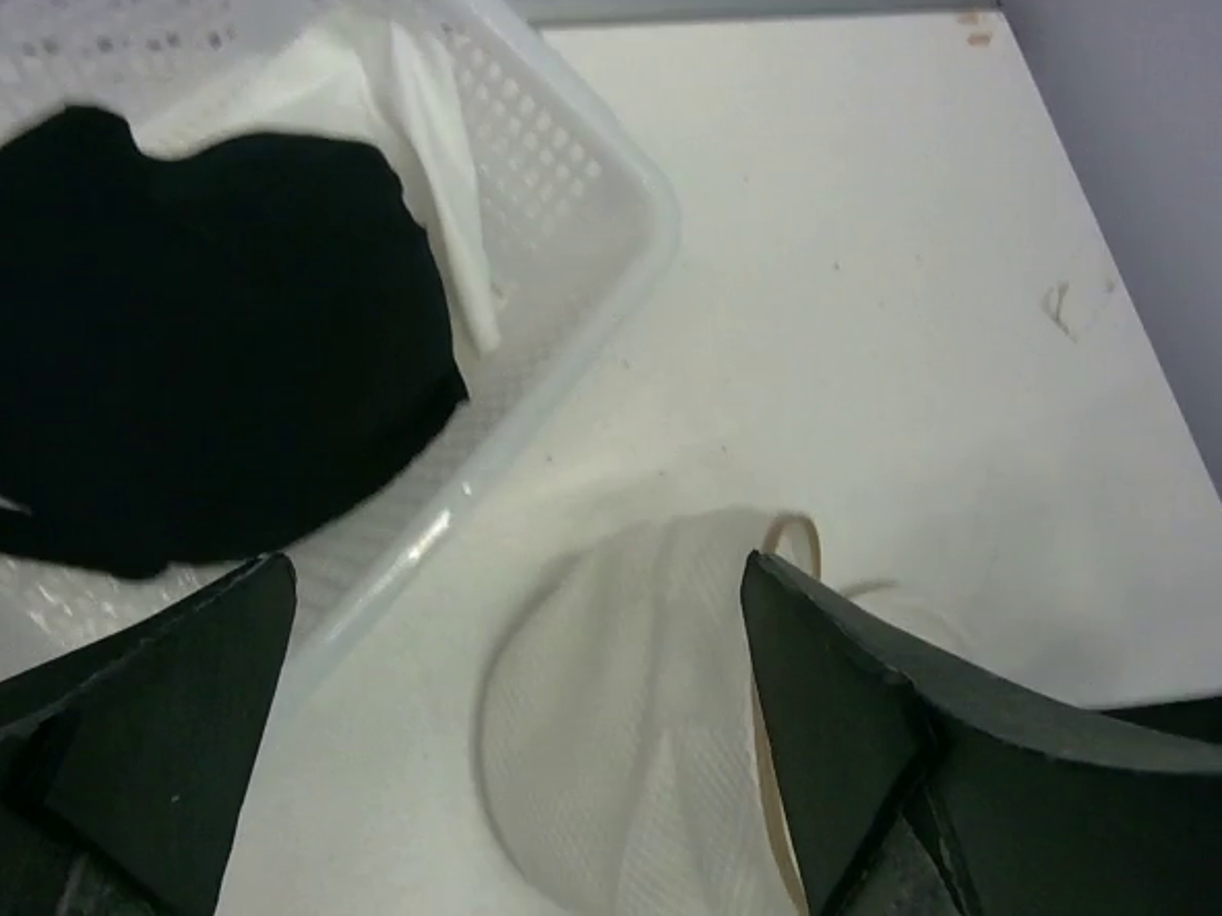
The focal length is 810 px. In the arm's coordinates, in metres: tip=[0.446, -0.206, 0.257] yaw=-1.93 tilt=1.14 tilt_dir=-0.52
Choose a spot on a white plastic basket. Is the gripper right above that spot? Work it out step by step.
White plastic basket: pixel (25, 17)
Where the gripper would land: (403, 600)
Gap right in the image ≈ -0.154 m
Gap up in the image ≈ 0.216 m
Image right, in the arm's axes = (cos(yaw), sin(yaw)) = (cos(-1.93), sin(-1.93)) = (-0.352, -0.936)
Image up, in the arm's axes = (-sin(yaw), cos(yaw)) = (0.936, -0.352)
Move = gap right × image right + gap up × image up = -0.154 × (-0.352, -0.936) + 0.216 × (0.936, -0.352) = (0.256, 0.068) m
Goal = tip + move = (0.446, -0.206) + (0.256, 0.068) = (0.702, -0.138) m
Length of the move = √(0.256² + 0.068²) = 0.265 m
Lined up (within 0.02 m)? 0.265 ≥ 0.02, so no
